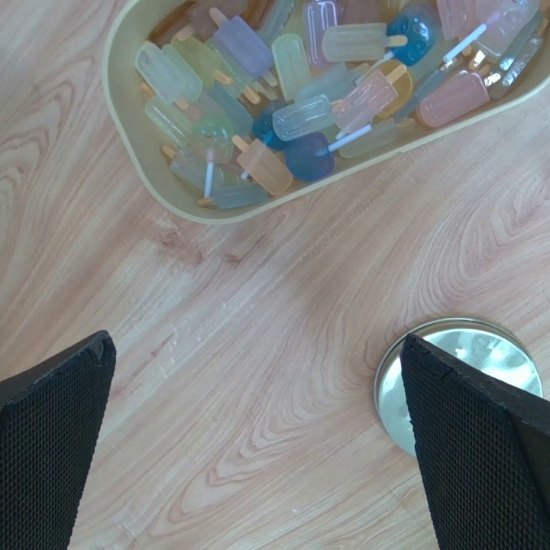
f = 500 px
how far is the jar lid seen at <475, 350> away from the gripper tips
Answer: 15.1 cm
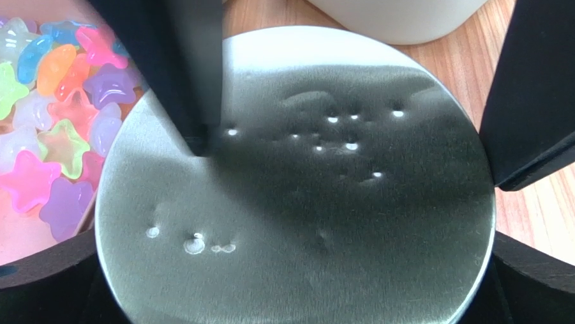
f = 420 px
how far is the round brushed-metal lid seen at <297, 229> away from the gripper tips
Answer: 7.3 cm
